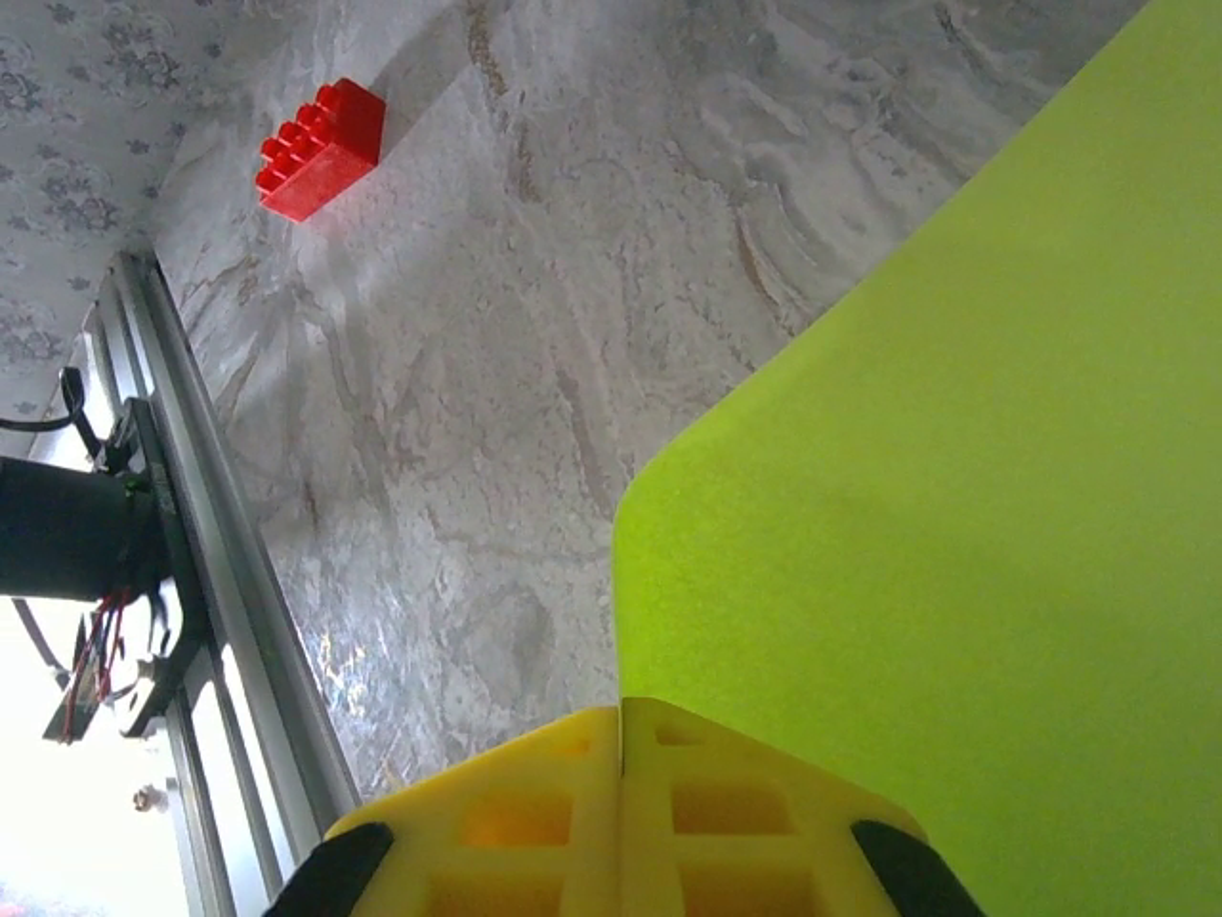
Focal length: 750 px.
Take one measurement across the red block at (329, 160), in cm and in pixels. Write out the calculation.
Actual span ≈ 3.7 cm
Opposite edges: (291, 121), (351, 183)
Span in pixels = √((351 − 291)² + (183 − 121)²) = 86 px
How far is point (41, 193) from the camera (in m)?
0.520
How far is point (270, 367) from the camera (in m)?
0.324
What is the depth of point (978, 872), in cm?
10.3
